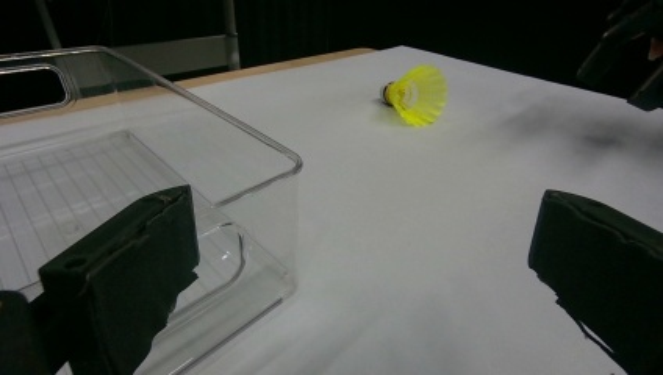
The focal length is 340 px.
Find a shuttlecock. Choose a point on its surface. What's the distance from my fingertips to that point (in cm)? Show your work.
Where the fingertips would meet: at (360, 210), depth ≈ 11.4 cm
Shuttlecock: at (415, 94), depth ≈ 38.4 cm
Forward = object depth - fingertip depth = 38.4 - 11.4 = 27.0 cm
Right of the fingertips ≈ 8.5 cm
Down from the fingertips ≈ -11.3 cm
Distance = sqrt(forward^2 + right^2 + down^2) = sqrt(27.0^2 + 8.5^2 + (-11.3)^2) = 30.5 cm
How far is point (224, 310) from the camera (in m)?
0.147
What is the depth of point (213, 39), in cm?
130.1
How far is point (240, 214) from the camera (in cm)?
12.4
